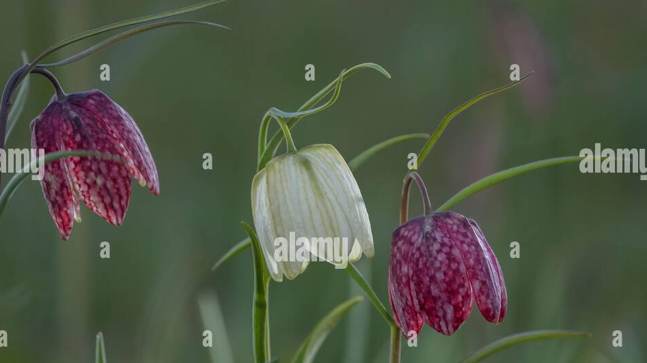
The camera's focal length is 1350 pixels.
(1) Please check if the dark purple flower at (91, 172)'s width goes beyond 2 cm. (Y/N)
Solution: Y
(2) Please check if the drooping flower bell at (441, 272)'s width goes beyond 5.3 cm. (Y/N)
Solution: N
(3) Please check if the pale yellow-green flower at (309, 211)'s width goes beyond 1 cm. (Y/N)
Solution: Y
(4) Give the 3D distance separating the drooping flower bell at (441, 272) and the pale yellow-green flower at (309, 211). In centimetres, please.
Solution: about 4.4 cm
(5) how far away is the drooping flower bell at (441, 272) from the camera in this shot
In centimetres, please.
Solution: about 40.7 cm
